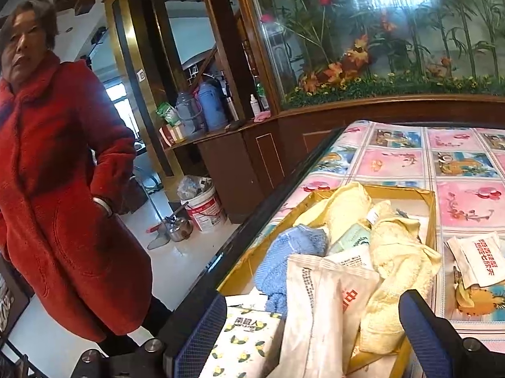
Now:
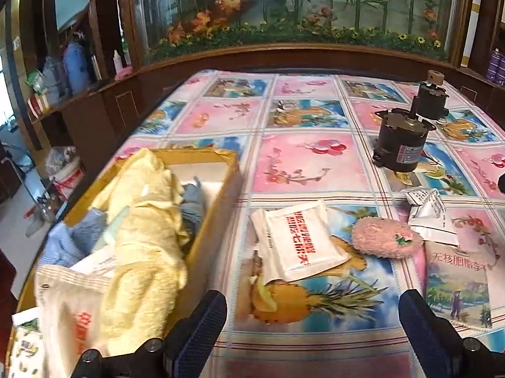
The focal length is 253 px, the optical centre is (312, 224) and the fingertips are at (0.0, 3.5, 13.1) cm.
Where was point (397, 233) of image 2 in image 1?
out of view
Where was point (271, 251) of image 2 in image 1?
[468, 265]
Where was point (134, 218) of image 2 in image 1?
[390, 227]
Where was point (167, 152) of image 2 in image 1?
[372, 187]
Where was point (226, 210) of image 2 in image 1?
[432, 235]
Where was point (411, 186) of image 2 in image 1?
out of view
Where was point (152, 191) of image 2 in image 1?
[387, 213]
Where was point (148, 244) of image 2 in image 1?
[414, 244]
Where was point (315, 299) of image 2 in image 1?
[498, 299]
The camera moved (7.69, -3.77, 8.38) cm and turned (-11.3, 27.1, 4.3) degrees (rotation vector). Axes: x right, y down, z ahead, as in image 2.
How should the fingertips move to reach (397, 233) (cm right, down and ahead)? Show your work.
Match in image 1: out of view, so can't triangulate
Estimated depth: about 18.7 cm
Right of the camera: about 6.6 cm
Down from the camera: about 0.7 cm
Offset = (right, down, depth) - fingertips = (6.6, 0.7, 18.7) - (0.0, 3.5, 13.1) = (6.6, -2.8, 5.6) cm
Between the fingers? no
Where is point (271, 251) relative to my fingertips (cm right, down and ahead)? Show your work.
Match in image 1: (468, 265)
Lens distortion: too large to triangulate
Estimated depth: about 19.9 cm
Right of the camera = (x - centre x) * depth / focal length = (271 - 312) * 19.9 / 253 = -3.2 cm
Down from the camera = (y - centre y) * depth / focal length = (251 - 224) * 19.9 / 253 = 2.1 cm
Offset = (right, down, depth) - fingertips = (-3.2, 2.1, 19.9) - (0.0, 3.5, 13.1) = (-3.2, -1.4, 6.8) cm
Between the fingers? no
